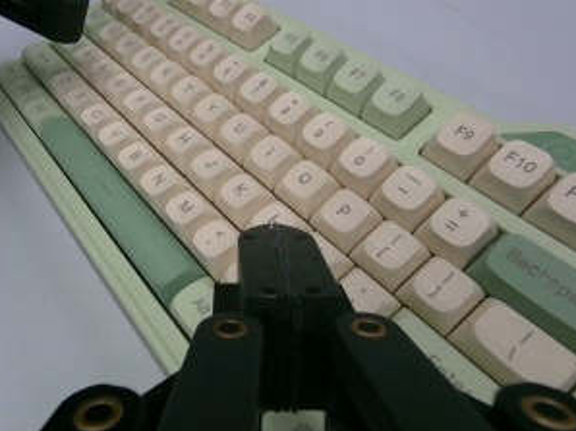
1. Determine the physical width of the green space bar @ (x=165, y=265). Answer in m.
Close to 0.018 m.
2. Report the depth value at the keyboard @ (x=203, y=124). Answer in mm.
Around 177 mm.
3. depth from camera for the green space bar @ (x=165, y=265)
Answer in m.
Maybe 0.145 m.
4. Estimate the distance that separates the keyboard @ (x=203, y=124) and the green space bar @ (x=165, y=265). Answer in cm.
The distance is about 6.6 cm.
